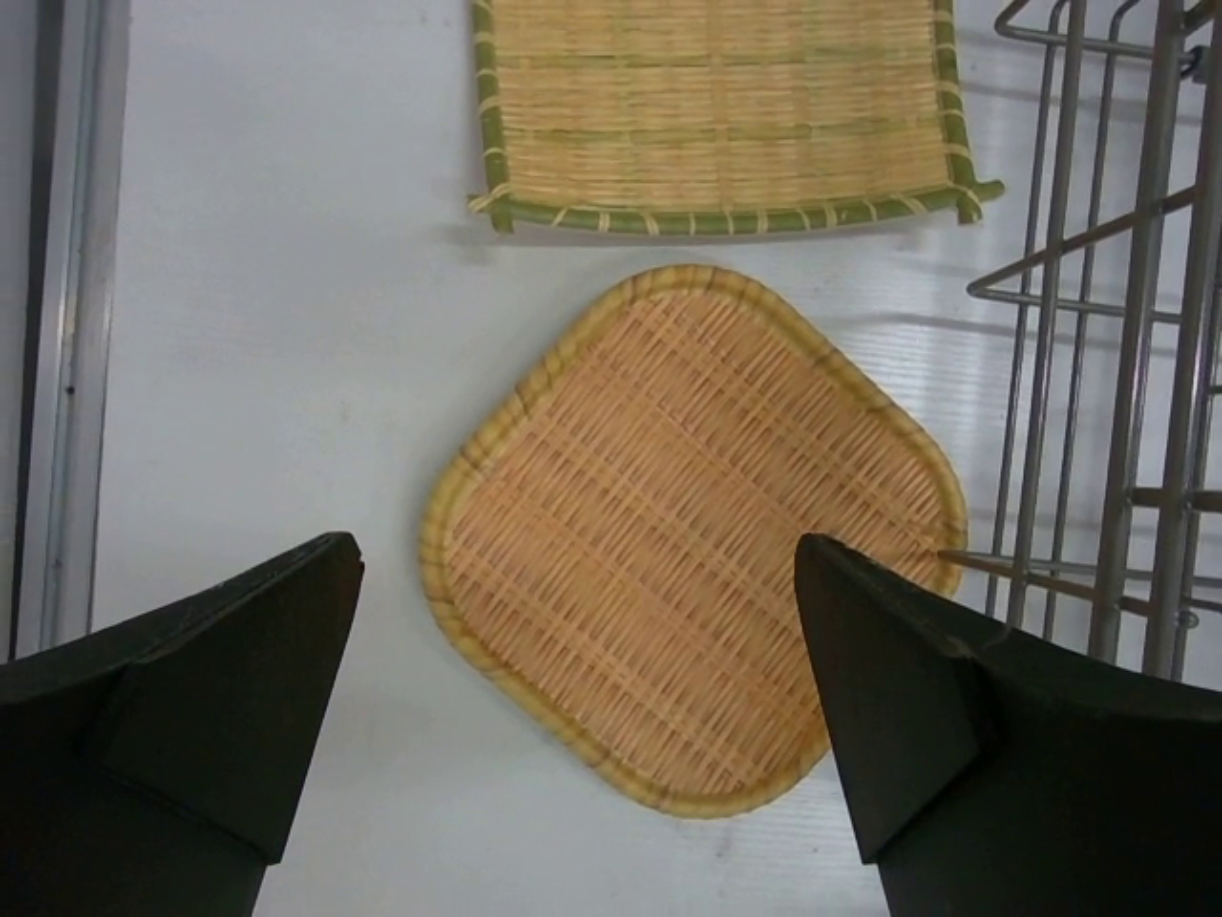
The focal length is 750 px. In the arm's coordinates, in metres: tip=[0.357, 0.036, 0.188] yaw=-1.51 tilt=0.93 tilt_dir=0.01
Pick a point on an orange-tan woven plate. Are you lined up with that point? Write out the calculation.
Orange-tan woven plate: at (613, 526)
Going straight down, the gripper lands at: (579, 524)
Gap right in the image ≈ 0.015 m
Gap up in the image ≈ -0.001 m
Image right, in the arm's axes = (cos(yaw), sin(yaw)) = (cos(-1.51), sin(-1.51)) = (0.061, -0.998)
Image up, in the arm's axes = (-sin(yaw), cos(yaw)) = (0.998, 0.061)
Move = gap right × image right + gap up × image up = 0.015 × (0.061, -0.998) + (-0.001) × (0.998, 0.061) = (0.000, -0.015) m
New position = tip + move = (0.357, 0.036) + (0.000, -0.015) = (0.357, 0.021) m
Distance to move = √(0.000² + (-0.015)²) = 0.015 m
Lined up (within 0.02 m)? 0.015 < 0.02, so yes
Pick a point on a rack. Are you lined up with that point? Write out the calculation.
Rack: at (1051, 287)
Going straight down, the gripper lands at: (579, 524)
Gap right in the image ≈ 0.162 m
Gap up in the image ≈ 0.081 m
Image right, in the arm's axes = (cos(yaw), sin(yaw)) = (cos(-1.51), sin(-1.51)) = (0.061, -0.998)
Image up, in the arm's axes = (-sin(yaw), cos(yaw)) = (0.998, 0.061)
Move = gap right × image right + gap up × image up = 0.162 × (0.061, -0.998) + 0.081 × (0.998, 0.061) = (0.091, -0.157) m
New position = tip + move = (0.357, 0.036) + (0.091, -0.157) = (0.448, -0.121) m
Distance to move = √(0.091² + (-0.157)²) = 0.181 m
Lined up (within 0.02 m)? 0.181 ≥ 0.02, so no
